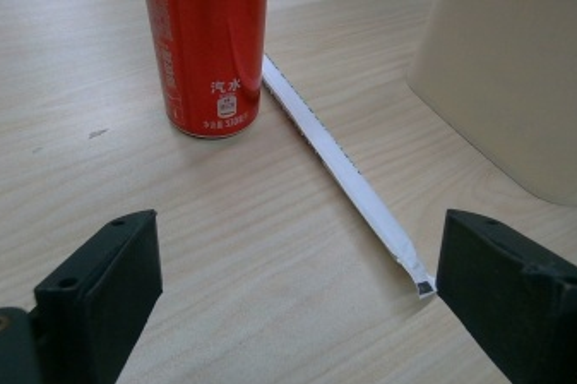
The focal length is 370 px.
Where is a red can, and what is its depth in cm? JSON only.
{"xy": [208, 31], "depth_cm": 16.5}
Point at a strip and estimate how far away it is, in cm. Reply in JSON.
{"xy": [358, 191], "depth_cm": 19.6}
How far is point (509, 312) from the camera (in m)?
0.07
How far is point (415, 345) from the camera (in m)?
0.16
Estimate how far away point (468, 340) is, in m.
0.16
